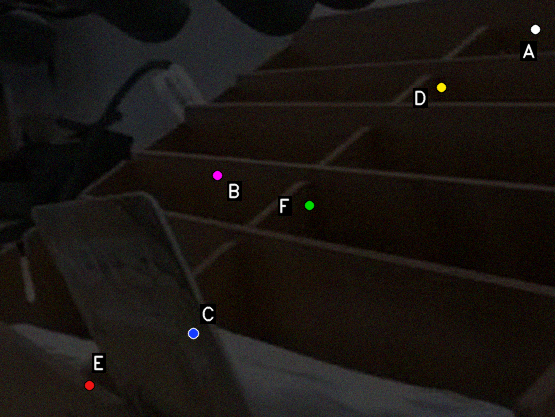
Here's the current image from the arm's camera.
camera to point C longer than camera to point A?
Nope.
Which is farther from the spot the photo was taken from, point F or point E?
Point F.
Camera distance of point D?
23.0 centimeters.
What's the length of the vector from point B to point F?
4.1 centimeters.
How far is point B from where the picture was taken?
24.7 centimeters.
